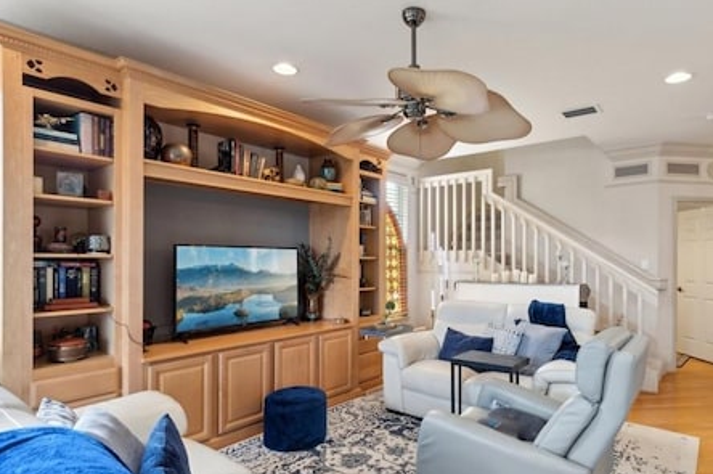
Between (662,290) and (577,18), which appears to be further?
(662,290)

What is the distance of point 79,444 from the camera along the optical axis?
2.97 ft

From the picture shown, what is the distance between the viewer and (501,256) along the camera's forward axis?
5.36 metres

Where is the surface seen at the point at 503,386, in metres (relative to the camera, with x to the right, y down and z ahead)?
(0.85, 0.86, 2.46)

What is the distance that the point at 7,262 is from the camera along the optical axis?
248 centimetres

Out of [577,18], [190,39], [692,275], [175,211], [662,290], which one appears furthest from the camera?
[692,275]

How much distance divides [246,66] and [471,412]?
2588mm

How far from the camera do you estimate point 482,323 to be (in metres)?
4.03

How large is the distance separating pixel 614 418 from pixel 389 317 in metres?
3.12

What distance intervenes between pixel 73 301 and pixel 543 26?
3.08 m

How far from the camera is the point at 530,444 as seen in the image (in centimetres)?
177

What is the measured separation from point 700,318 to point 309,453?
530cm

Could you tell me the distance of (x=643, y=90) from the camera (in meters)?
3.24

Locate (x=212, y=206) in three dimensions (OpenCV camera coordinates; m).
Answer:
(-1.13, -0.23, 3.83)

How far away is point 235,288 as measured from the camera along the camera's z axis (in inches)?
148

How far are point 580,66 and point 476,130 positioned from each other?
117 centimetres

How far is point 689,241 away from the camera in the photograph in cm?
559

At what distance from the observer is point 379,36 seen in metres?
2.62

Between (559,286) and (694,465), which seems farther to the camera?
(559,286)

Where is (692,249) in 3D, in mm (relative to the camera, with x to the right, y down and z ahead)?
(4514, 169, 5530)

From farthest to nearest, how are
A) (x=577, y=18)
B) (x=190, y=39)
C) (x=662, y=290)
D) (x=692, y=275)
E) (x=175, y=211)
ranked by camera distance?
(x=692, y=275) → (x=662, y=290) → (x=175, y=211) → (x=190, y=39) → (x=577, y=18)

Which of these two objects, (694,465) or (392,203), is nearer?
(694,465)

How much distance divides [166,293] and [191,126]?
125 centimetres
